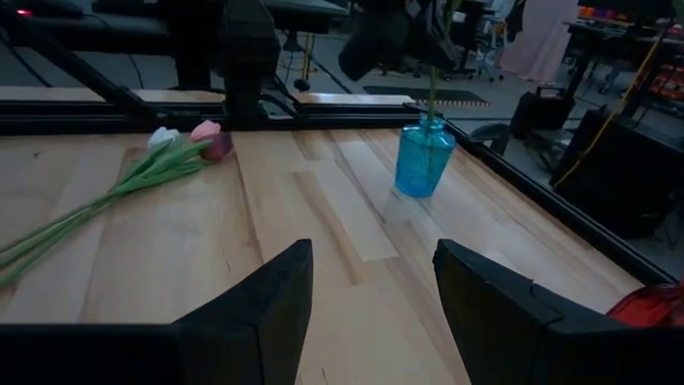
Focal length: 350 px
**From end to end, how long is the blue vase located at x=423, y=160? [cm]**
10.4 centimetres.

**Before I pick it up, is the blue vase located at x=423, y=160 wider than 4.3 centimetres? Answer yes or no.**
Yes.

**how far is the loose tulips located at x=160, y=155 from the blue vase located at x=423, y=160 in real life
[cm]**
31.5 centimetres.

